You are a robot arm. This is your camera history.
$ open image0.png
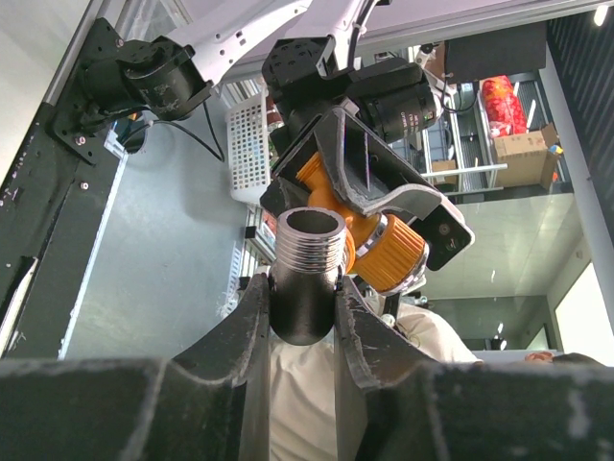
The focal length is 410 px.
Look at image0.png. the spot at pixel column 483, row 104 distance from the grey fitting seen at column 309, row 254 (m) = 4.8
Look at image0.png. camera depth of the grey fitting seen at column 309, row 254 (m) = 0.1
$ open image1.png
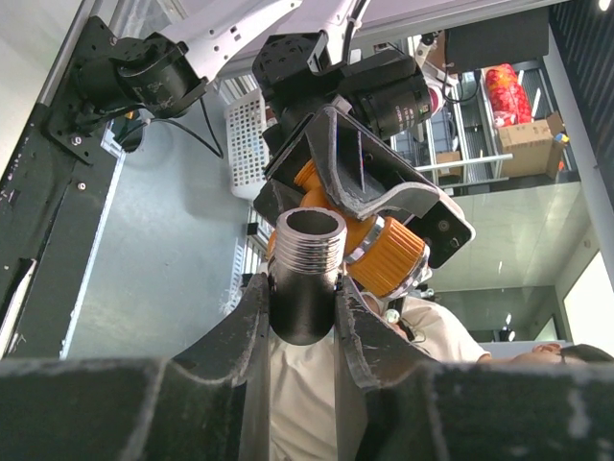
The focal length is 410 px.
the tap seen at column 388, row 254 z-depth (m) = 0.2
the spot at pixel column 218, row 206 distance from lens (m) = 0.8
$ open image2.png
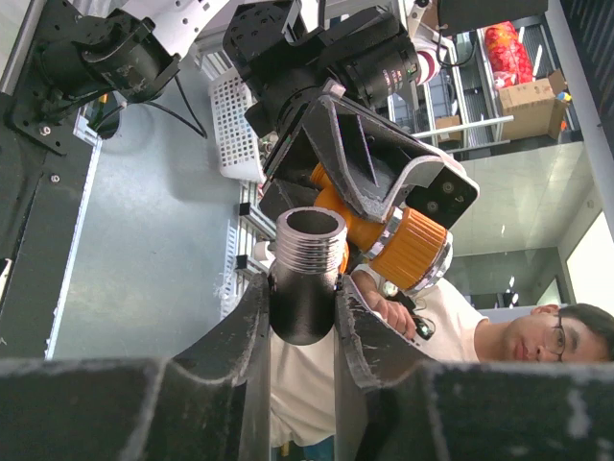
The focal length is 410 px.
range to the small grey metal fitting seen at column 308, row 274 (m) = 0.1
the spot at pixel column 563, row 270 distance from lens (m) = 4.7
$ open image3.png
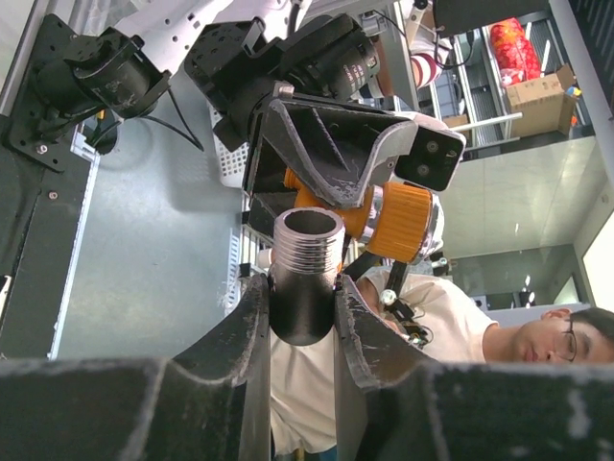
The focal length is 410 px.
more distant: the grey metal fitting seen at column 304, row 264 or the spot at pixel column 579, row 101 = spot at pixel column 579, row 101
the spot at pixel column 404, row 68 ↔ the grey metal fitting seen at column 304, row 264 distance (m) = 1.0
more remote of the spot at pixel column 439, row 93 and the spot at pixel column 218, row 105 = spot at pixel column 439, row 93
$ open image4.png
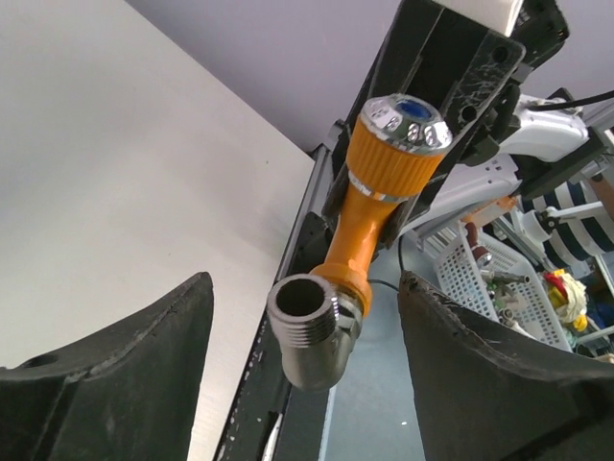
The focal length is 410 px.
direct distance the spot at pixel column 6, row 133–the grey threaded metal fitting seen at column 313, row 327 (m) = 0.5
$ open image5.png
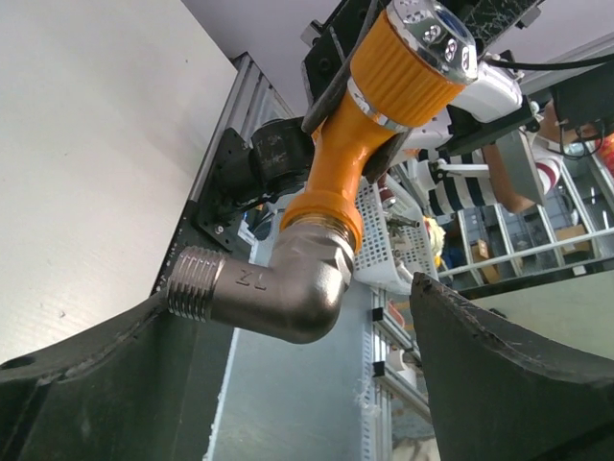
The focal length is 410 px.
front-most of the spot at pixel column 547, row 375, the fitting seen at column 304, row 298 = spot at pixel column 547, row 375
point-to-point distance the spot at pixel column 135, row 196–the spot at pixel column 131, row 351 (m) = 0.4
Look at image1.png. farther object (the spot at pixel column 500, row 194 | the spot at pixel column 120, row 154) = spot at pixel column 500, row 194
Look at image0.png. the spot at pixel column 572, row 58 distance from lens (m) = 4.2
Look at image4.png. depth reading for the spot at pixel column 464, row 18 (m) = 0.2
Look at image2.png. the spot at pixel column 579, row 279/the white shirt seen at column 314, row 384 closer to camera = white shirt seen at column 314, row 384
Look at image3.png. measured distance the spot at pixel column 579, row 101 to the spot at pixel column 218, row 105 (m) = 4.6
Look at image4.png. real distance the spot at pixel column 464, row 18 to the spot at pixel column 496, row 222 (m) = 1.3
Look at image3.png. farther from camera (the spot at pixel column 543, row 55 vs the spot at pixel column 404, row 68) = spot at pixel column 543, row 55
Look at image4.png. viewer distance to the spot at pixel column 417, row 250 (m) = 0.9
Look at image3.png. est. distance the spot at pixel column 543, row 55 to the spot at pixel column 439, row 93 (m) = 1.1
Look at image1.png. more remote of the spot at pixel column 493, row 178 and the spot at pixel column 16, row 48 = spot at pixel column 493, row 178
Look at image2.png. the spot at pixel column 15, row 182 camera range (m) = 0.4
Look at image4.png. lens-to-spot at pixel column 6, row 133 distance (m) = 0.4
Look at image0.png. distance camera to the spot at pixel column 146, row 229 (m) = 0.6
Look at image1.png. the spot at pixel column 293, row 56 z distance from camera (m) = 0.4
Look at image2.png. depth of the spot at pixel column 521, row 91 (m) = 3.9
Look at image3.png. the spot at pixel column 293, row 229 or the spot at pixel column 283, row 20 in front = spot at pixel column 293, row 229
